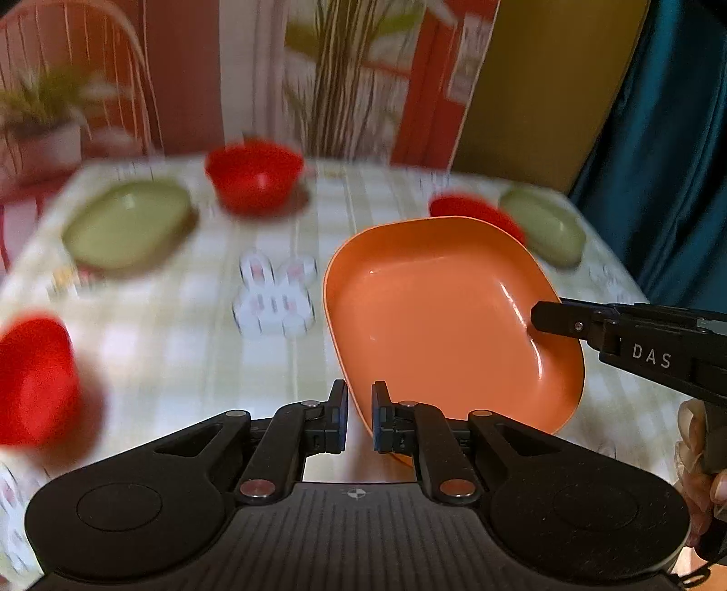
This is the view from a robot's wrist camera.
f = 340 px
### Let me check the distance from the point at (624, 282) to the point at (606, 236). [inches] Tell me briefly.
About 7.9 inches, straight-line.

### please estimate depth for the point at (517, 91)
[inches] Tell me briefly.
The camera is 19.6 inches from the point at (517, 91).

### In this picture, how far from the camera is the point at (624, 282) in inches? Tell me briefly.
Roughly 17.2 inches.

